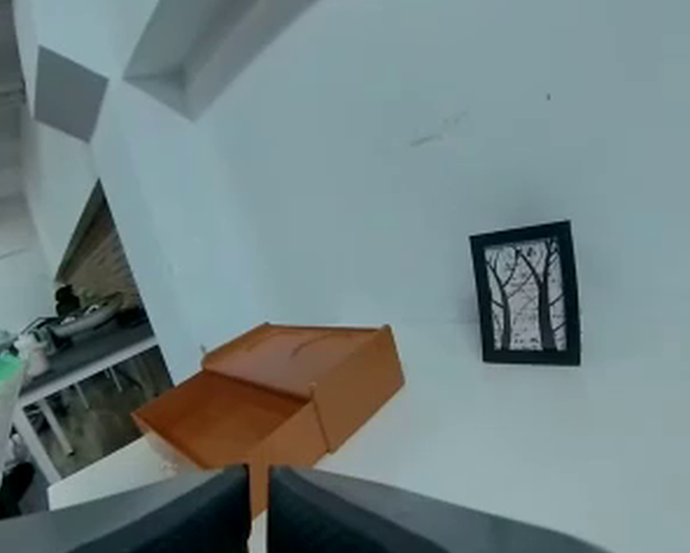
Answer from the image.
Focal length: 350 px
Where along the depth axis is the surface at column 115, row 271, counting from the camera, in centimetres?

Maybe 196.2 centimetres.

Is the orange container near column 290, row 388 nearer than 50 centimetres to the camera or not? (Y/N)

Y

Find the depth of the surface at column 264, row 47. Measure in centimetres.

It's roughly 65.4 centimetres from the lens.

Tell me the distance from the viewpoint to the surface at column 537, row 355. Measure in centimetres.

It's about 40.5 centimetres away.

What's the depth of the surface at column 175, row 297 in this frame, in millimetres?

Close to 853 millimetres.

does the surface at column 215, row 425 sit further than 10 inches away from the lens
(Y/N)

Y

